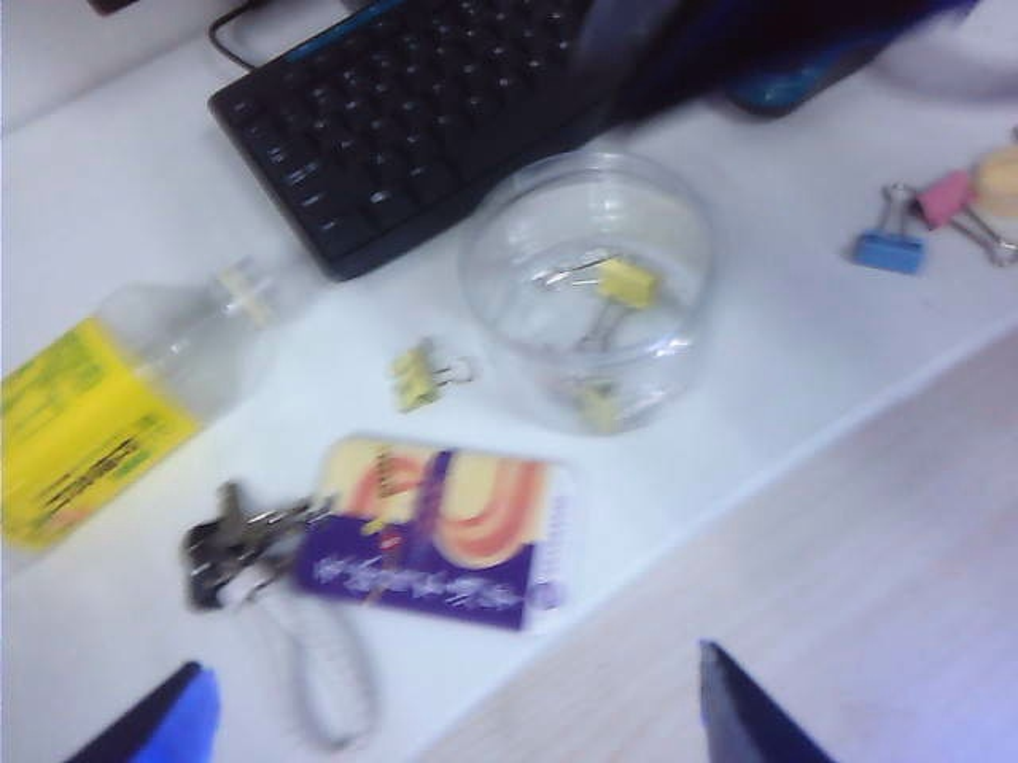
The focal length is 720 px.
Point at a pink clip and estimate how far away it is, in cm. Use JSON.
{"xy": [948, 194], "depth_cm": 32.4}
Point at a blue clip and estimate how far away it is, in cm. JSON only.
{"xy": [885, 250], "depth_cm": 31.7}
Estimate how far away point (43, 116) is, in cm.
46.5
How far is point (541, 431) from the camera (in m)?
0.314
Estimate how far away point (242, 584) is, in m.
0.281
